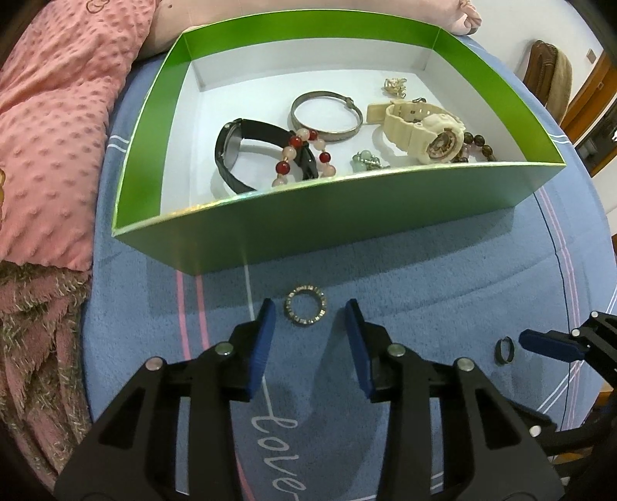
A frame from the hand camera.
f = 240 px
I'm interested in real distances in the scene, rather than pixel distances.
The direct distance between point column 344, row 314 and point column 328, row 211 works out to 6.4 cm.
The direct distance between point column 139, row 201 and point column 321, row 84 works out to 19.4 cm.
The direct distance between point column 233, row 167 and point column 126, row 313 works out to 12.9 cm.
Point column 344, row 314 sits 12.8 cm from the camera.
